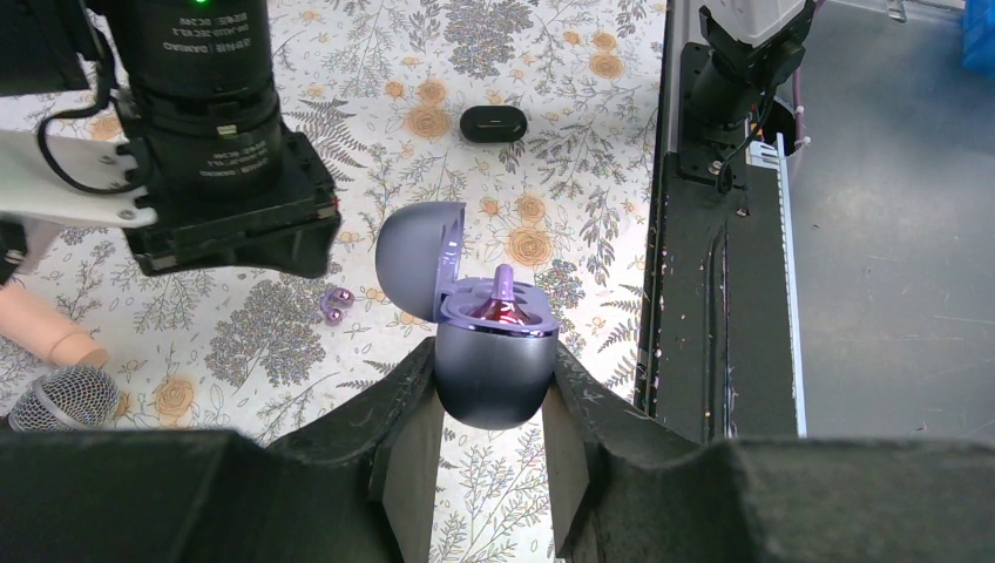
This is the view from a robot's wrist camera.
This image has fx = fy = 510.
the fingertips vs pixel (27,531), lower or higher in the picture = higher
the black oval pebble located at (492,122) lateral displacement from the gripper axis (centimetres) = 0.6 to the left
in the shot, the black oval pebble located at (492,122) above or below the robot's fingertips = above
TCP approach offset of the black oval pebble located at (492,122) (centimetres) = 35.7
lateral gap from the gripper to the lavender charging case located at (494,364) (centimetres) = 0.1 to the right
